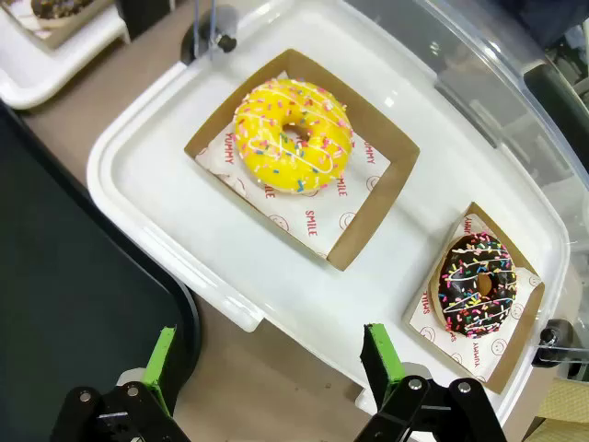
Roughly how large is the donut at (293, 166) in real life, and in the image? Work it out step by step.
Real size ≈ 8.8 cm
Edge pixels: (235, 136), (351, 136)
Apparent size = 351 - 235 = 116 px
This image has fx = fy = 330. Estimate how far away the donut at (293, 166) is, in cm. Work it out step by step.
Distance from the camera = focal length * real size / apparent size = 330 * 8.8 / 116 = 25.0 cm
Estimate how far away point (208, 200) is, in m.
0.245
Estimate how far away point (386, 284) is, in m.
0.269
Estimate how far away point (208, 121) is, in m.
0.230
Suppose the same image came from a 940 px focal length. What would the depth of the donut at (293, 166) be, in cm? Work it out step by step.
Distance from the camera = focal length * real size / apparent size = 940 * 8.8 / 116 = 71.3 cm
